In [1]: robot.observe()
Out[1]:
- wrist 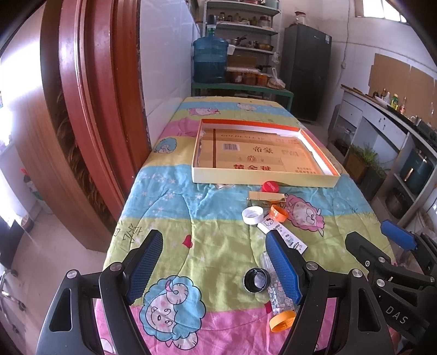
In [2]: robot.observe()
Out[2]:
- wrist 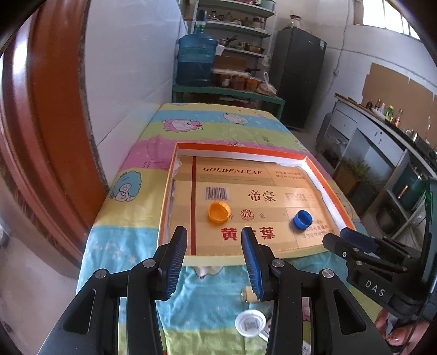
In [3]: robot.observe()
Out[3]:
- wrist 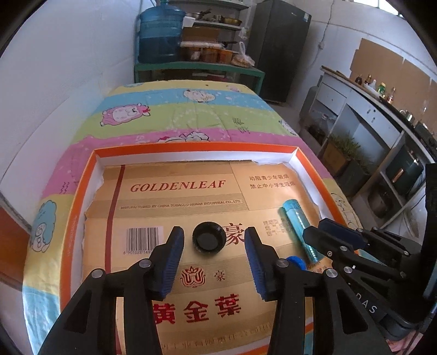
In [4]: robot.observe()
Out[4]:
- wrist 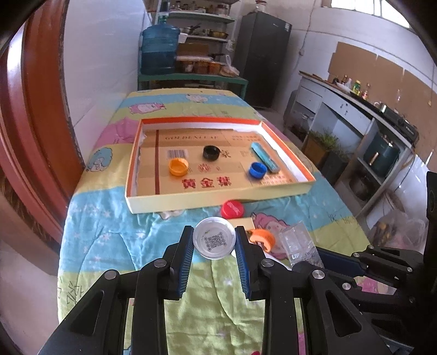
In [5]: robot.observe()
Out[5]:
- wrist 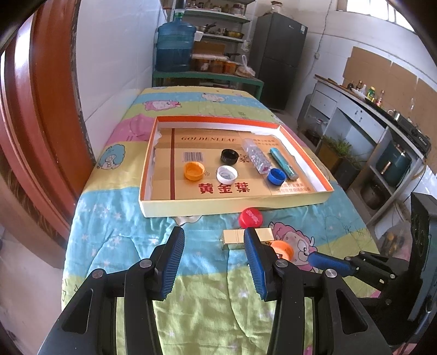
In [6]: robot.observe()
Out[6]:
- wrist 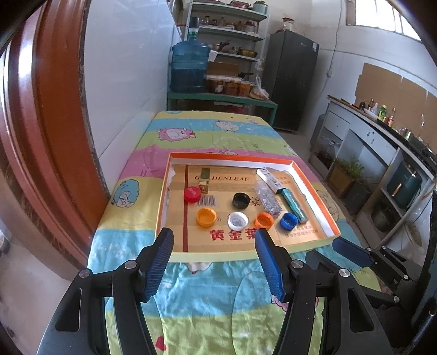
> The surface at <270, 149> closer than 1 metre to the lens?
Yes.
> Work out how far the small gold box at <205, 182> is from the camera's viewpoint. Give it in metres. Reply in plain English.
That's 0.307 metres.
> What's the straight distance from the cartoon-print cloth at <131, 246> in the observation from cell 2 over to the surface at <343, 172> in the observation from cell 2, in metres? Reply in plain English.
approx 1.546 metres
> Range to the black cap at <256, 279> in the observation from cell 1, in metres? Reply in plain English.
Approximately 0.168 metres.
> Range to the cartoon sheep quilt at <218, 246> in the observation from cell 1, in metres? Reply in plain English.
It's about 0.209 metres away.
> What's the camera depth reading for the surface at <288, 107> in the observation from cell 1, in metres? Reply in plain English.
Maybe 1.196 metres.
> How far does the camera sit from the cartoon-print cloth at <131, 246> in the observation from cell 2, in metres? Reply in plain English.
0.184 metres.
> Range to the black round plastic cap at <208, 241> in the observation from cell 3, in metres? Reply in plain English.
Somewhere near 0.146 metres.
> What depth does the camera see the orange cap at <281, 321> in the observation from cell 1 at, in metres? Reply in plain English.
About 0.116 metres.
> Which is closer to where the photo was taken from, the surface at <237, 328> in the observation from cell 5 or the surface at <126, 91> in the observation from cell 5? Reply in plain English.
It's the surface at <237, 328> in the observation from cell 5.
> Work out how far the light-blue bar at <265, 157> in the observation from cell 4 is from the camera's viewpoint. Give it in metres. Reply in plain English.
The light-blue bar at <265, 157> in the observation from cell 4 sits about 0.319 metres away.
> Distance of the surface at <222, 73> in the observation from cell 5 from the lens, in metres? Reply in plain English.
That's 1.055 metres.
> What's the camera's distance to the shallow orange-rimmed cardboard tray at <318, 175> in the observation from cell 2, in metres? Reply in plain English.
About 0.315 metres.
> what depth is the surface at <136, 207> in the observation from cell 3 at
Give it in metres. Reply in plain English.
About 0.164 metres from the camera.
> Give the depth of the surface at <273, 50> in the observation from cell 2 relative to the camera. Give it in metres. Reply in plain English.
It's 1.601 metres away.
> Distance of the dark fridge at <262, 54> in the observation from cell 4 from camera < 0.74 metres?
No.
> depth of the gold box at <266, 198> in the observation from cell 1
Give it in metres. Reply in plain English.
It's 0.253 metres away.
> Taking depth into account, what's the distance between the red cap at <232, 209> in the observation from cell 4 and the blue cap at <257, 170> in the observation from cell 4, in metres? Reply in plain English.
My estimate is 0.113 metres.
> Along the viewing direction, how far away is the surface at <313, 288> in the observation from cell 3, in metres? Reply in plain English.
I'd estimate 0.061 metres.
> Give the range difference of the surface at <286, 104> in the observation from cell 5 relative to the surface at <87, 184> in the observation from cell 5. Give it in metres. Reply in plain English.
Around 2.029 metres deeper.
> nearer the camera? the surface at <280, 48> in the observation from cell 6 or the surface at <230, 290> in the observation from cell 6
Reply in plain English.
It looks like the surface at <230, 290> in the observation from cell 6 is nearer.
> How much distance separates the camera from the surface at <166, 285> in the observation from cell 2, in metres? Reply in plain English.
Roughly 0.067 metres.
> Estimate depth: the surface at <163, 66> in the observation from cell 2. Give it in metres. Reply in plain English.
Its depth is about 0.585 metres.
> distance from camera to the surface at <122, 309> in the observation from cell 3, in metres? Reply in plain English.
The surface at <122, 309> in the observation from cell 3 sits about 0.099 metres away.
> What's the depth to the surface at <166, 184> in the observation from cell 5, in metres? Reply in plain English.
I'd say 0.235 metres.
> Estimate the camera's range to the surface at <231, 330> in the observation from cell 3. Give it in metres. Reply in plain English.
Estimated at 0.105 metres.
